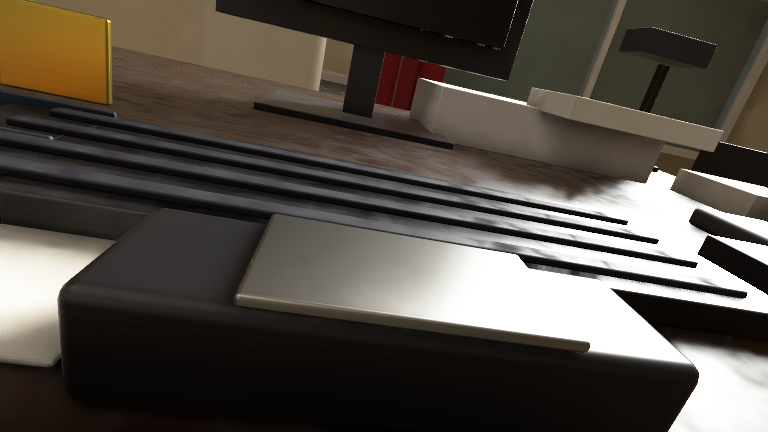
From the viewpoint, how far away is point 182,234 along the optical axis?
0.516 ft

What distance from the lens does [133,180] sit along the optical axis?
23.8cm

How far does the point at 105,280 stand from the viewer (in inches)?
4.80

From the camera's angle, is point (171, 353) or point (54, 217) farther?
point (54, 217)

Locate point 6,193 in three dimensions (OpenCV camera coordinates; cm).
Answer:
(-19.1, -1.1, 20.7)

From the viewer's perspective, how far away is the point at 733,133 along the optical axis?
2.769 m

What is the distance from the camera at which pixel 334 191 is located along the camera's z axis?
29.9cm

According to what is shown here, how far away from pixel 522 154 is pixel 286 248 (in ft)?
2.562

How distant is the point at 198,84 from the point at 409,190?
665 millimetres

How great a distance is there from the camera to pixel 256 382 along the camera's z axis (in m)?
0.132

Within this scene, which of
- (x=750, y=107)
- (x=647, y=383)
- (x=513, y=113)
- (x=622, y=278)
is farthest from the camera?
(x=750, y=107)

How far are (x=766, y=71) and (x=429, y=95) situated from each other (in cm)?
300.3

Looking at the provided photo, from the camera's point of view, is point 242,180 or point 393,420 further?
point 242,180

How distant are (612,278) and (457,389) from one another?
0.616ft

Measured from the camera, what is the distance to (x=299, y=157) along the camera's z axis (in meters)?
0.366

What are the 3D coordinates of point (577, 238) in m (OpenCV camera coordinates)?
(0.153, 0.018, 0.322)

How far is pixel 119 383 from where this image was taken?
0.420ft

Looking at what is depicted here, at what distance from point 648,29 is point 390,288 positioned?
1.234 meters

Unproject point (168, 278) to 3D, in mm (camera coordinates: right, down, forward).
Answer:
(-68, 20, 130)

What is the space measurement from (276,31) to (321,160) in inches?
55.30

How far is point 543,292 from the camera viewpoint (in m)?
0.168

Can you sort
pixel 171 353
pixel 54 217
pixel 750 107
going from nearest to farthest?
pixel 171 353 → pixel 54 217 → pixel 750 107

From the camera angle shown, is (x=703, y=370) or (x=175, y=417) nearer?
(x=175, y=417)
